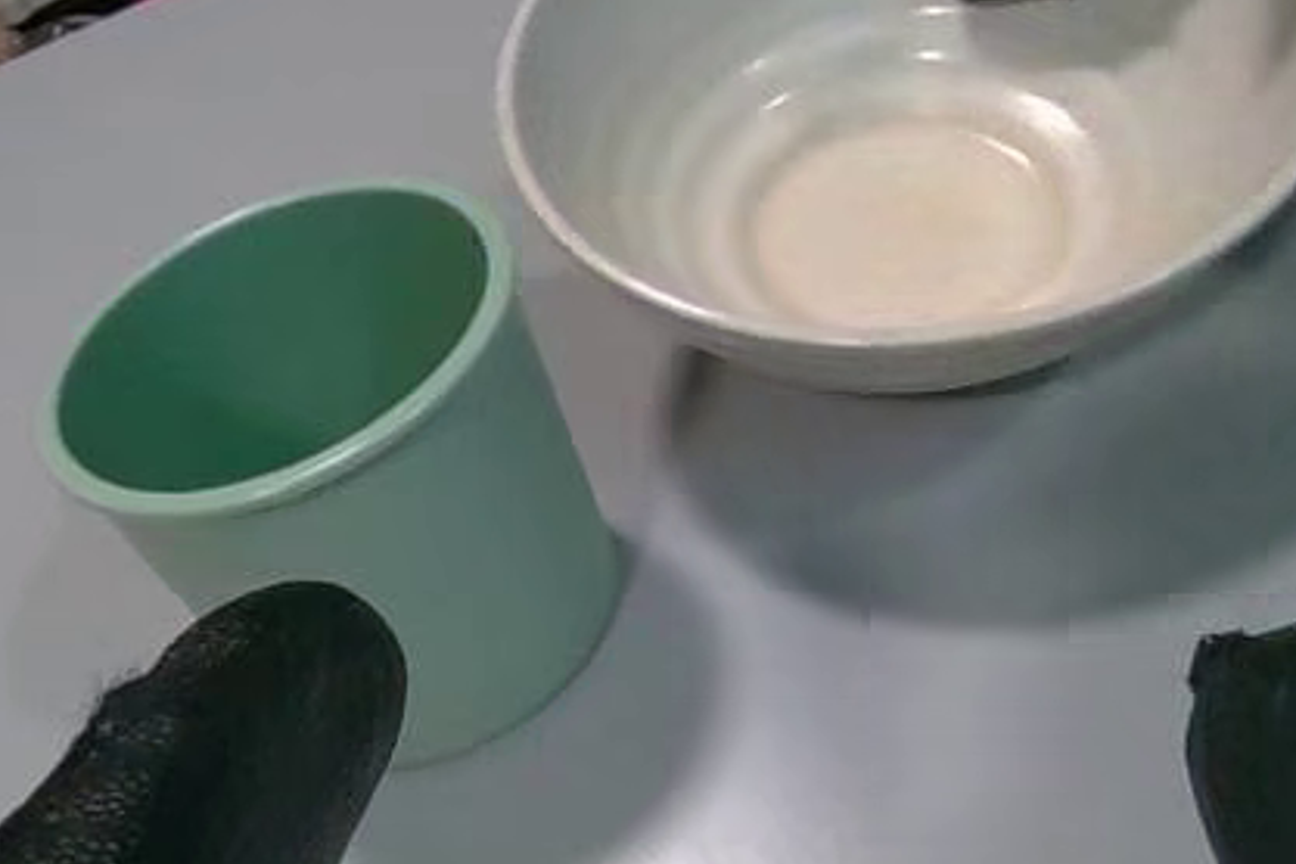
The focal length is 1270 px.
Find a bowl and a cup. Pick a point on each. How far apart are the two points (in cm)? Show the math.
Bowl: at (918, 113), depth ~ 30.0 cm
Cup: at (327, 455), depth ~ 17.4 cm
Gap across the image ~ 13.8 cm
Depth gap = 30.0 - 17.4 = 12.6 cm
Distance = sqrt(gap across the image**2 + depth gap**2) = sqrt(13.8**2 + 12.6**2) = 18.7 cm
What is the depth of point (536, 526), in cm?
21.0
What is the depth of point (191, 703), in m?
0.075
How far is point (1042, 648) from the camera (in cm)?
21.6
